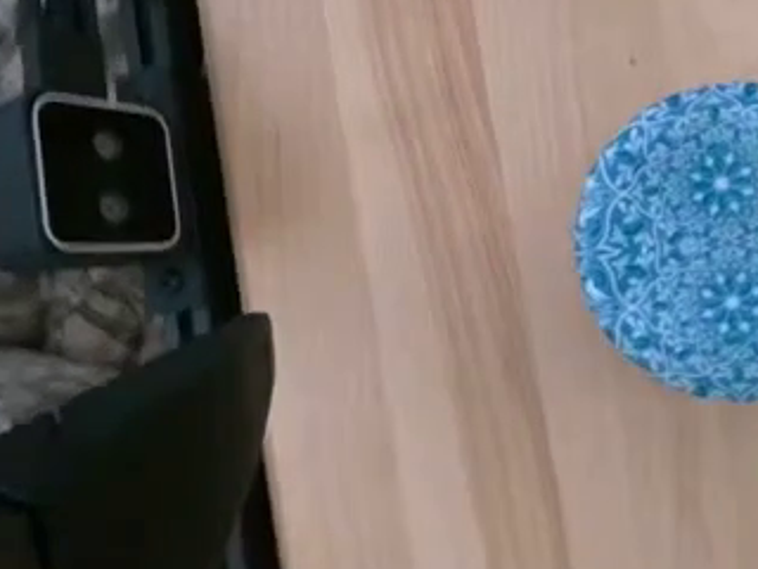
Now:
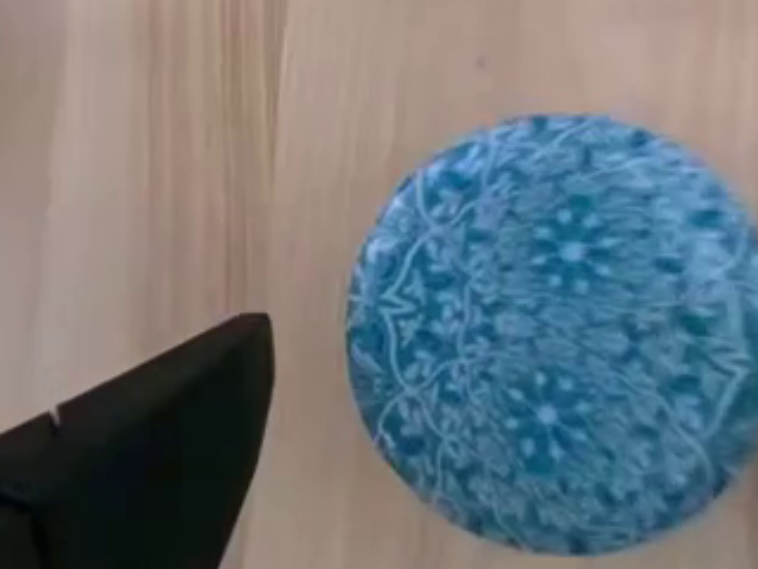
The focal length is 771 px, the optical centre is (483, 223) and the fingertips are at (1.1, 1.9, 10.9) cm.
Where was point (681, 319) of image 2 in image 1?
out of view
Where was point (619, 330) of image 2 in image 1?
out of view
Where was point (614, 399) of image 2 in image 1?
out of view
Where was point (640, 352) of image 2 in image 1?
out of view
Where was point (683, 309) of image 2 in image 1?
out of view
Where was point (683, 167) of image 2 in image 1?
out of view
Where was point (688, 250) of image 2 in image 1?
out of view
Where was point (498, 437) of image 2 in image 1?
[701, 325]
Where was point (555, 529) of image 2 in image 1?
out of view
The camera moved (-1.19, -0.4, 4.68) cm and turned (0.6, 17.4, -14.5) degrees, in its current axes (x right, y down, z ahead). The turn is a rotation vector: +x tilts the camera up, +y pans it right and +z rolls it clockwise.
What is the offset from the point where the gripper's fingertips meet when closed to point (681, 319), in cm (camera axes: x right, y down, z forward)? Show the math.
In image 1: out of view, so can't triangulate
Depth by eye ≈ 10.3 cm
Right of the camera = (x - centre x) × depth / focal length = (681 - 483) × 10.3 / 771 = 2.6 cm
Down from the camera = (y - centre y) × depth / focal length = (319 - 223) × 10.3 / 771 = 1.3 cm
Offset = (right, down, depth) - fingertips = (2.6, 1.3, 10.3) - (1.1, 1.9, 10.9) = (1.5, -0.6, -0.6) cm
Would the fingertips close on that exact spot? yes
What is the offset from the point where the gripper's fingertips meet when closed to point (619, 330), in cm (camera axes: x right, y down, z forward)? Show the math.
In image 1: out of view, so can't triangulate
Depth by eye ≈ 10.4 cm
Right of the camera = (x - centre x) × depth / focal length = (619 - 483) × 10.4 / 771 = 1.8 cm
Down from the camera = (y - centre y) × depth / focal length = (330 - 223) × 10.4 / 771 = 1.4 cm
Offset = (right, down, depth) - fingertips = (1.8, 1.4, 10.4) - (1.1, 1.9, 10.9) = (0.7, -0.5, -0.5) cm
Would the fingertips close on that exact spot? yes
